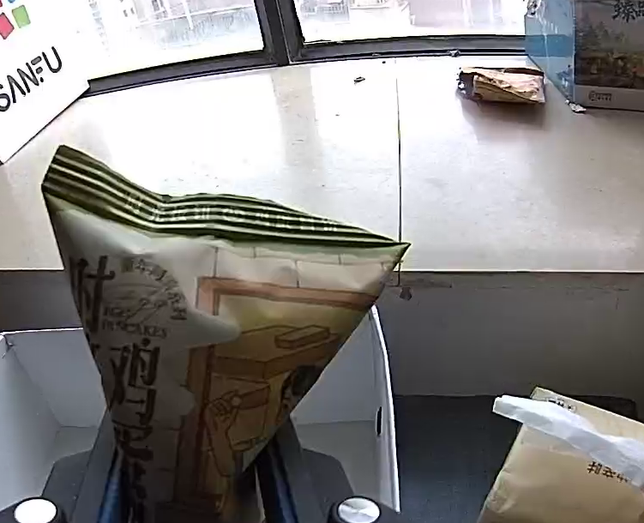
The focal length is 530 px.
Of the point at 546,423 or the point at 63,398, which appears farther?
the point at 63,398

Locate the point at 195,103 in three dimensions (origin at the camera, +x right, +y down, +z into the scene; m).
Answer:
(-0.173, -0.226, 0.709)

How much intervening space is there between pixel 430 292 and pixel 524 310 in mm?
71

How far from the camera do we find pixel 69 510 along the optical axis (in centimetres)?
7.2

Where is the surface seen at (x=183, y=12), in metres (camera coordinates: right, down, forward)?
(-0.221, -0.438, 0.825)

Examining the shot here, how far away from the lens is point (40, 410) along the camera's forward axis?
0.387 m

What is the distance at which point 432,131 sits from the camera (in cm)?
53.1

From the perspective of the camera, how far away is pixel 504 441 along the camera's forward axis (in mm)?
377

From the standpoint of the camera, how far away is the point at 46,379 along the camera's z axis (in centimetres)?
37.7

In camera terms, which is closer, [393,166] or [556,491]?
[556,491]

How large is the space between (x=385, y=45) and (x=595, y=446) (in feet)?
2.354

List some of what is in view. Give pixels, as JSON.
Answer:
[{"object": "glossy stone window ledge", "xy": [243, 165]}]

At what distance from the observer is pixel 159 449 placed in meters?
0.085

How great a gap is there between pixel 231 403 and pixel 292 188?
1.267 feet

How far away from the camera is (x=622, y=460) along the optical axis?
21.5cm

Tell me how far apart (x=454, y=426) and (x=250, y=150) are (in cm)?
33.9

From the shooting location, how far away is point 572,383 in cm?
38.1
